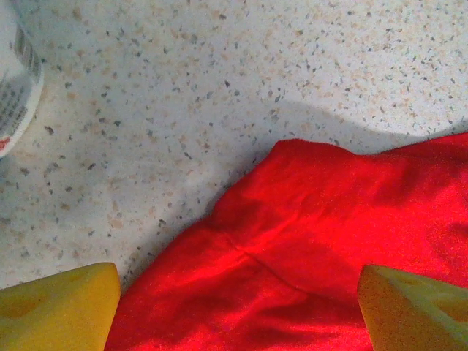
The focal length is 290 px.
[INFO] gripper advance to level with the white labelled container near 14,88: 1.5 inches
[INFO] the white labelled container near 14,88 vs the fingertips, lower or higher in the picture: higher
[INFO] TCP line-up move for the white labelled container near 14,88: left by 3.2 inches / up by 2.1 inches
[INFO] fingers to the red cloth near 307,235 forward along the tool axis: 1.5 inches
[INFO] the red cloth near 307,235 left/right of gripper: right
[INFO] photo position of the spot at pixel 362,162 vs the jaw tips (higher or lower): higher
